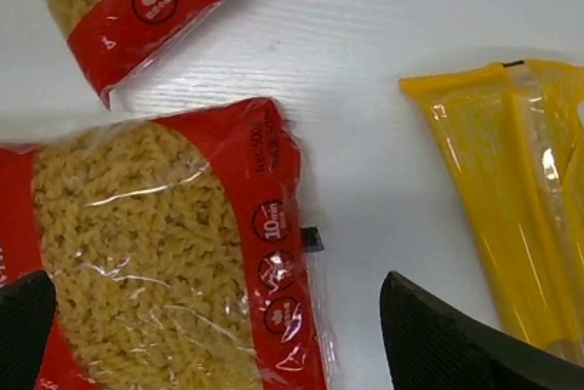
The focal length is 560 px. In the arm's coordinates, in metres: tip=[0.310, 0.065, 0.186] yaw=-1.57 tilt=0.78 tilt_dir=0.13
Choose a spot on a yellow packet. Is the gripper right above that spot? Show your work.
Yellow packet: at (507, 126)
Spot straight below the gripper: (258, 219)
Offset right in the picture ≈ 0.119 m
Offset up in the picture ≈ 0.048 m
Picture right, in the arm's axes = (cos(yaw), sin(yaw)) = (cos(-1.57), sin(-1.57)) = (0.001, -1.000)
Picture up, in the arm's axes = (-sin(yaw), cos(yaw)) = (1.000, 0.001)
Move = offset right * picture right + offset up * picture up = 0.119 * (0.001, -1.000) + 0.048 * (1.000, 0.001) = (0.048, -0.119) m
Goal = tip + move = (0.310, 0.065) + (0.048, -0.119) = (0.358, -0.054) m
Distance to move = sqrt(0.048^2 + (-0.119)^2) = 0.128 m
Lined up (within 0.02 m)? 0.128 >= 0.02, so no
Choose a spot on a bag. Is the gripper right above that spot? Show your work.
Bag: at (160, 222)
Spot straight below the gripper: (258, 219)
Offset right in the picture ≈ -0.050 m
Offset up in the picture ≈ -0.002 m
Picture right, in the arm's axes = (cos(yaw), sin(yaw)) = (cos(-1.57), sin(-1.57)) = (0.001, -1.000)
Picture up, in the arm's axes = (-sin(yaw), cos(yaw)) = (1.000, 0.001)
Move = offset right * picture right + offset up * picture up = -0.050 * (0.001, -1.000) + (-0.002) * (1.000, 0.001) = (-0.002, 0.050) m
Goal = tip + move = (0.310, 0.065) + (-0.002, 0.050) = (0.308, 0.115) m
Distance to move = sqrt((-0.002)^2 + 0.050^2) = 0.050 m
Lined up (within 0.02 m)? 0.050 >= 0.02, so no
